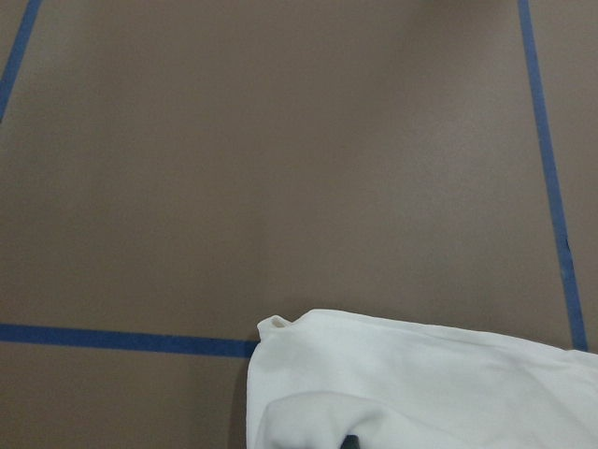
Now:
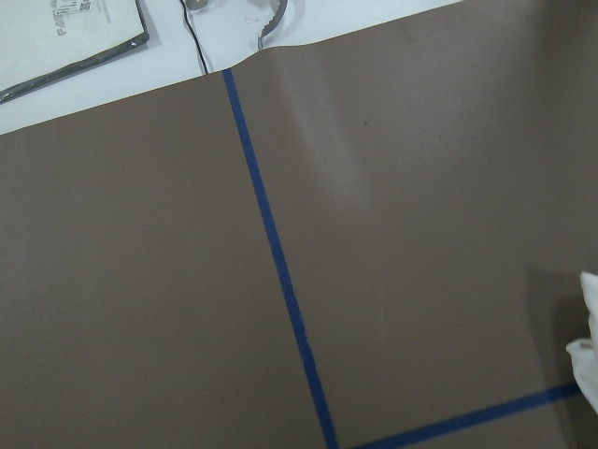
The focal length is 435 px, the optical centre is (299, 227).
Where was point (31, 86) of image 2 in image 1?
out of view
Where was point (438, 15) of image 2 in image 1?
out of view
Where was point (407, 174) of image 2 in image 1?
[208, 49]
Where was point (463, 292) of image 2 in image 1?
[193, 193]
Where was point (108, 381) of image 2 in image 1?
out of view
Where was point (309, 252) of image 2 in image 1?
[46, 87]
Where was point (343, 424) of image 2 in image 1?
out of view
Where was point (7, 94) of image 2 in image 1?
out of view
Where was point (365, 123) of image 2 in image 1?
out of view
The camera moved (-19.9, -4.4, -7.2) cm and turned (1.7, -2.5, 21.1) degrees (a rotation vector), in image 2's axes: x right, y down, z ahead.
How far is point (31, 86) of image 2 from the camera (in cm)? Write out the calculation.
Match in image 1: out of view, so can't triangulate
Estimated depth ≈ 62.8 cm
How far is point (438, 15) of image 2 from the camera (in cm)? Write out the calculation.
Match in image 1: out of view, so can't triangulate
Estimated depth ≈ 47.2 cm
